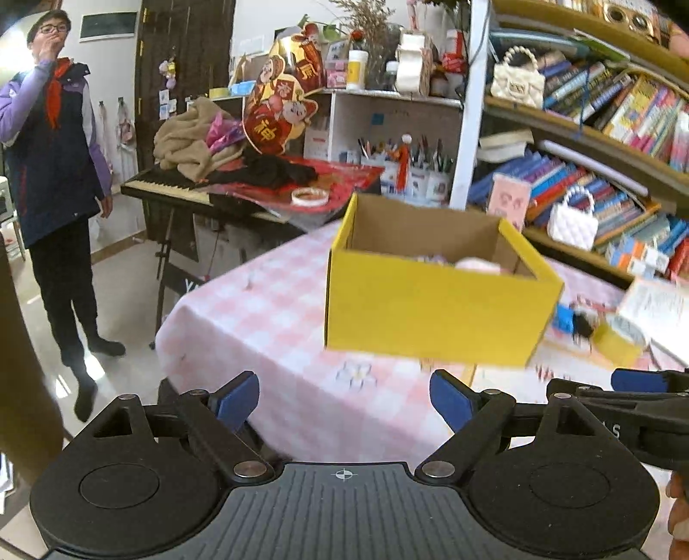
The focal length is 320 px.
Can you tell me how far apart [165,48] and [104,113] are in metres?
0.673

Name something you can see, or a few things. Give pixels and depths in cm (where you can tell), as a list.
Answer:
- pink plush toy (476, 265)
- person (52, 172)
- pink checked table (267, 310): 40.5 cm
- cluttered keyboard (172, 185): 89.3 cm
- yellow cardboard box (435, 302): 30.4 cm

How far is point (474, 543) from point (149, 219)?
9.131ft

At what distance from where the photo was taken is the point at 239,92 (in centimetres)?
101.0

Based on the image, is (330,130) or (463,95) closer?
(463,95)

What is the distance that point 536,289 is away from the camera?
0.924ft

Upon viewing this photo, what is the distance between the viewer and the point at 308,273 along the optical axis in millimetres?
492

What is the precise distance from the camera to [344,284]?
306 millimetres

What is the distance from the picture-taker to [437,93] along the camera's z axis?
703 millimetres

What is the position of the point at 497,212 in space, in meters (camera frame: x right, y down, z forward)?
(0.308, -0.173, 0.589)

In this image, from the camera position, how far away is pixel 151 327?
1.448m

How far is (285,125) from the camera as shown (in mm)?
856

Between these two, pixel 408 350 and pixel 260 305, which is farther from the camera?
pixel 260 305

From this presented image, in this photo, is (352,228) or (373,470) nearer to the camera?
(373,470)

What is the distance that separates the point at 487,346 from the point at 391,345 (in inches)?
4.23

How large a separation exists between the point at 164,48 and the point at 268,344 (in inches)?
88.97

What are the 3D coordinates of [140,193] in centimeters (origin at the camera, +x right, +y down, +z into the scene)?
(-72.8, -36.8, 92.5)

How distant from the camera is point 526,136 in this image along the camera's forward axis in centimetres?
62.3
